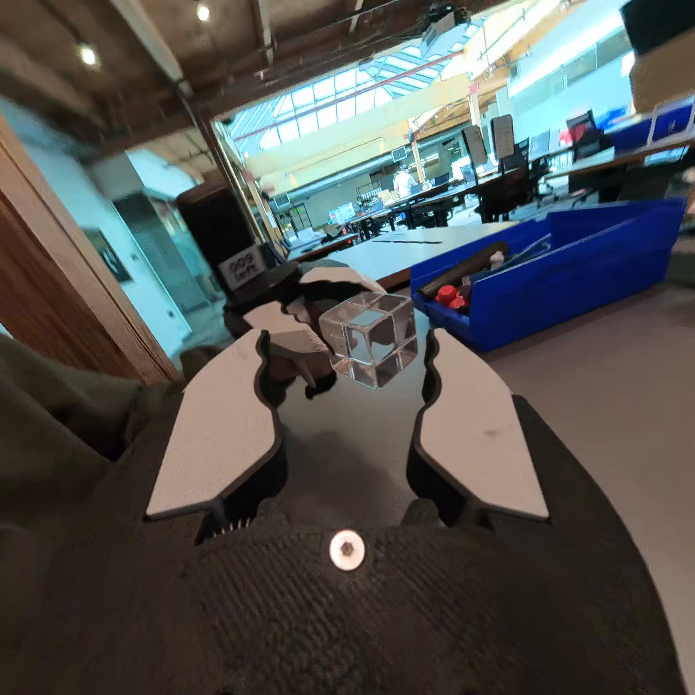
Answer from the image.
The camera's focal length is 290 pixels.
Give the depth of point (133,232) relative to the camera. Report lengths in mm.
Point (133,232) sits about 4749 mm away.
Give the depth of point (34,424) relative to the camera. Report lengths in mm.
Point (34,424) sits about 274 mm away.
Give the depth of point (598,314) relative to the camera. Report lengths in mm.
Point (598,314) sits about 380 mm away.
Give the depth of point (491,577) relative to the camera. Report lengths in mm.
Point (491,577) sits about 47 mm away.
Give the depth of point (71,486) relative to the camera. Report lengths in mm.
Point (71,486) sits about 270 mm away.
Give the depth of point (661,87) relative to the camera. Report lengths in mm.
Point (661,87) sits about 1300 mm away.
